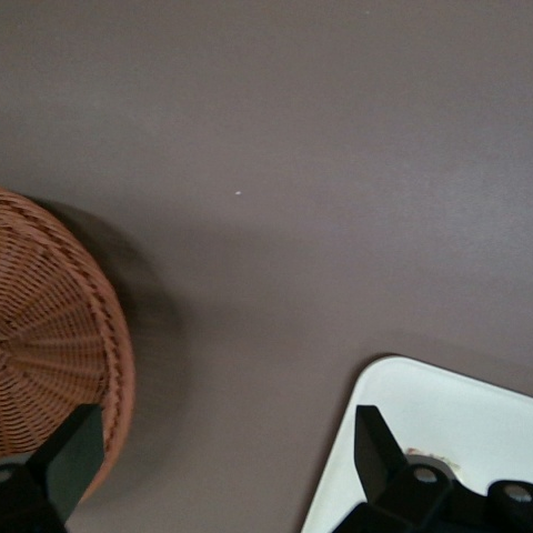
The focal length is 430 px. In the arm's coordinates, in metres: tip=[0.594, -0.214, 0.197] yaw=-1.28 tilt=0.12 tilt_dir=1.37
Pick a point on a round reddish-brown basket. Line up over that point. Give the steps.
Round reddish-brown basket: at (18, 338)
Spot straight below the gripper: (273, 309)
Offset right in the picture ≈ -0.218 m
Offset up in the picture ≈ -0.024 m
Picture right, in the arm's axes = (cos(yaw), sin(yaw)) = (cos(-1.28), sin(-1.28)) = (0.287, -0.958)
Picture up, in the arm's axes = (-sin(yaw), cos(yaw)) = (0.958, 0.287)
Move = offset right * picture right + offset up * picture up = -0.218 * (0.287, -0.958) + (-0.024) * (0.958, 0.287) = (-0.086, 0.202) m
New position = tip + move = (0.594, -0.214) + (-0.086, 0.202) = (0.508, -0.012) m
Length of the move = sqrt((-0.086)^2 + 0.202^2) = 0.220 m
Lined up already (within 0.02 m)? 0.220 >= 0.02, so no
